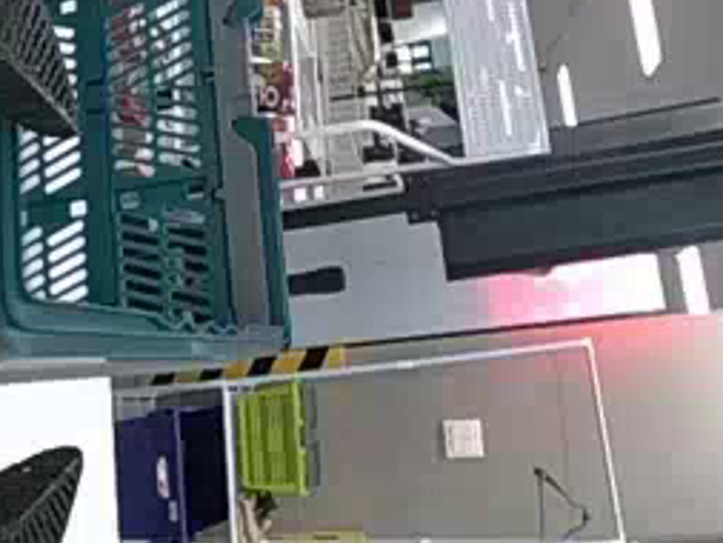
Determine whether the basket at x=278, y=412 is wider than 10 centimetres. Yep.
